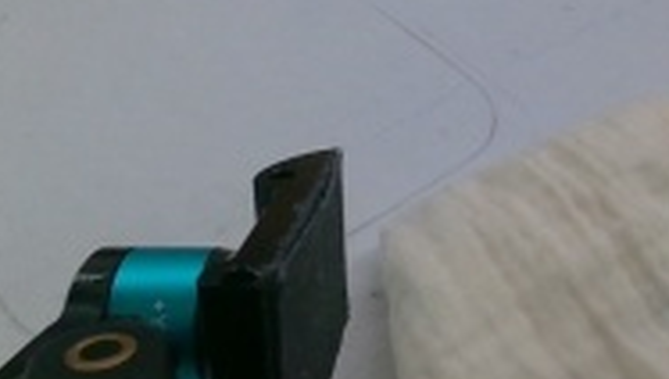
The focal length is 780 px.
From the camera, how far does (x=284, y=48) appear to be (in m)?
0.257

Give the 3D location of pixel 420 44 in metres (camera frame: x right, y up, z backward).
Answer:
(0.029, 0.049, -0.260)

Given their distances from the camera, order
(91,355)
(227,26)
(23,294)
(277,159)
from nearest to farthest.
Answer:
(91,355) < (23,294) < (277,159) < (227,26)

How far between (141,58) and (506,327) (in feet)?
0.490

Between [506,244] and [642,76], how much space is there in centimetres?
11.0

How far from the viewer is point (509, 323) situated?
6.32 inches

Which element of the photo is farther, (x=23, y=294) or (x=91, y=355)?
(x=23, y=294)

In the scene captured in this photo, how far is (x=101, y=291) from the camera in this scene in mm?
80

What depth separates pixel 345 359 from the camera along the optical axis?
0.176 metres

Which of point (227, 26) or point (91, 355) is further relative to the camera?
point (227, 26)

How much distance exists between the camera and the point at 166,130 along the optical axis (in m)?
0.229

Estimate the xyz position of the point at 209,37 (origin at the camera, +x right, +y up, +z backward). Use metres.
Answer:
(-0.040, 0.050, -0.261)

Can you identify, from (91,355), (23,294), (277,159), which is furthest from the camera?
(277,159)

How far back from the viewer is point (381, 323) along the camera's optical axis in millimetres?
182

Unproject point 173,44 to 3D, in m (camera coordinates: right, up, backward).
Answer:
(-0.050, 0.047, -0.258)

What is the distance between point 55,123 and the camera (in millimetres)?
231

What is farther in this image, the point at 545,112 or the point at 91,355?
the point at 545,112

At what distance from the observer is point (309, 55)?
0.838 ft

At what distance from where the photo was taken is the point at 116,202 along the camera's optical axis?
20.9 centimetres

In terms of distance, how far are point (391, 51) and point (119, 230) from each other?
0.348 feet

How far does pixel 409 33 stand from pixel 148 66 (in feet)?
0.279

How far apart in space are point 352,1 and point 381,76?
44 millimetres
